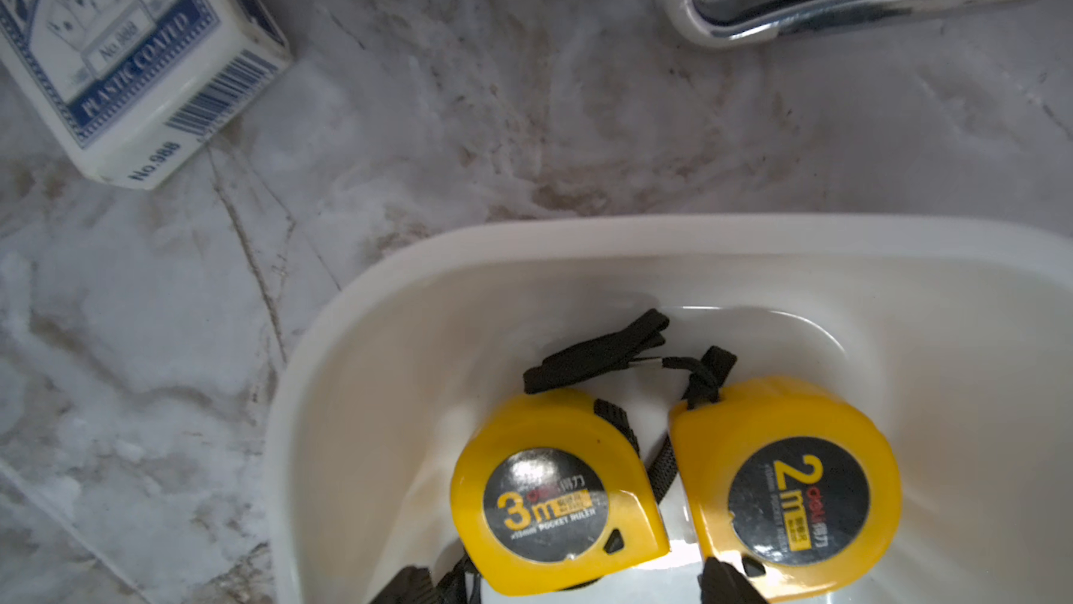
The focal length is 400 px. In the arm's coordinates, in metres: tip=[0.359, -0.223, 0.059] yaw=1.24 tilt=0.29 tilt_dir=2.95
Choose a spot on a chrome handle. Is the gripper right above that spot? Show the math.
Chrome handle: pixel (849, 7)
Going straight down, the gripper lands at: (572, 532)
Error right in the picture: about 0.070 m
Error up in the picture: about 0.130 m
Picture right, in the arm's axes = (cos(yaw), sin(yaw)) = (cos(1.24), sin(1.24)) = (0.325, 0.946)
Picture up, in the arm's axes = (-sin(yaw), cos(yaw)) = (-0.946, 0.325)
Move = error right * picture right + error up * picture up = 0.070 * (0.325, 0.946) + 0.130 * (-0.946, 0.325) = (-0.100, 0.108) m
Goal = tip + move = (0.359, -0.223) + (-0.100, 0.108) = (0.259, -0.115) m
Length of the move = sqrt((-0.100)^2 + 0.108^2) = 0.147 m
Lined up (within 0.02 m)? 0.147 >= 0.02, so no
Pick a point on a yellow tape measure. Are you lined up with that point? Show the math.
Yellow tape measure: pixel (789, 472)
Going straight down, the gripper lands at: (572, 532)
Error right in the picture: about 0.057 m
Error up in the picture: about 0.019 m
Picture right, in the arm's axes = (cos(yaw), sin(yaw)) = (cos(1.24), sin(1.24)) = (0.325, 0.946)
Picture up, in the arm's axes = (-sin(yaw), cos(yaw)) = (-0.946, 0.325)
Move = error right * picture right + error up * picture up = 0.057 * (0.325, 0.946) + 0.019 * (-0.946, 0.325) = (0.001, 0.060) m
Goal = tip + move = (0.359, -0.223) + (0.001, 0.060) = (0.360, -0.163) m
Length of the move = sqrt(0.001^2 + 0.060^2) = 0.060 m
Lined up (within 0.02 m)? 0.060 >= 0.02, so no
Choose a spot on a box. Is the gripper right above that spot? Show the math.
Box: pixel (138, 62)
Going straight down, the gripper lands at: (572, 532)
Error right in the picture: about -0.115 m
Error up in the picture: about 0.119 m
Picture right, in the arm's axes = (cos(yaw), sin(yaw)) = (cos(1.24), sin(1.24)) = (0.325, 0.946)
Picture up, in the arm's axes = (-sin(yaw), cos(yaw)) = (-0.946, 0.325)
Move = error right * picture right + error up * picture up = -0.115 * (0.325, 0.946) + 0.119 * (-0.946, 0.325) = (-0.150, -0.070) m
Goal = tip + move = (0.359, -0.223) + (-0.150, -0.070) = (0.209, -0.293) m
Length of the move = sqrt((-0.150)^2 + (-0.070)^2) = 0.166 m
Lined up (within 0.02 m)? 0.166 >= 0.02, so no
